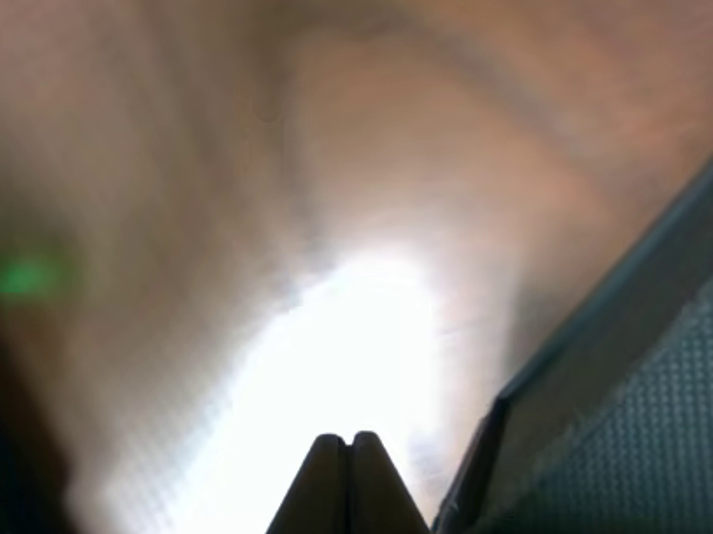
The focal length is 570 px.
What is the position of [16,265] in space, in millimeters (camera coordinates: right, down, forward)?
(-115, -1, 188)

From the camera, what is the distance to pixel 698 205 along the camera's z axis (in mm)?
123

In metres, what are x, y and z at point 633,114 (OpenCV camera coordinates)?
(0.060, -0.033, 0.126)

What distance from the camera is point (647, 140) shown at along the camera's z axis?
0.125m

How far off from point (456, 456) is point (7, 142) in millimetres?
173

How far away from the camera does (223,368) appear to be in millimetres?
164

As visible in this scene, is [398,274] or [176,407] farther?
[176,407]

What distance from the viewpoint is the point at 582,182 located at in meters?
0.130

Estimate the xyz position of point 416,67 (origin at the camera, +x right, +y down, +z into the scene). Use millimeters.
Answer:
(15, -49, 140)

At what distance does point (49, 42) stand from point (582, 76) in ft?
0.521

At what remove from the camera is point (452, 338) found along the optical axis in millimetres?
141

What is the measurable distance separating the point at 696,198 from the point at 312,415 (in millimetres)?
106

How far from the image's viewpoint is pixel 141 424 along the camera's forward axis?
175mm

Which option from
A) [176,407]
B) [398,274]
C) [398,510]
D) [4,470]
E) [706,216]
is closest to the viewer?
[398,510]

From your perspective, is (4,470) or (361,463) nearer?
(361,463)

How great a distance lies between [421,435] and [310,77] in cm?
9.7

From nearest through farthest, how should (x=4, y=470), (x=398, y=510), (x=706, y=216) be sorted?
(x=398, y=510) → (x=706, y=216) → (x=4, y=470)

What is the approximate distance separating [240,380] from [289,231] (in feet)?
0.149

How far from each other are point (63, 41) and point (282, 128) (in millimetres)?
83

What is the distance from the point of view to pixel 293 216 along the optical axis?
153mm

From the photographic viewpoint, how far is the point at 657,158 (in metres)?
0.125

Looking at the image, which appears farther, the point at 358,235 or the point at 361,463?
the point at 358,235

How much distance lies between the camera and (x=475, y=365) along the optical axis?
5.51 inches
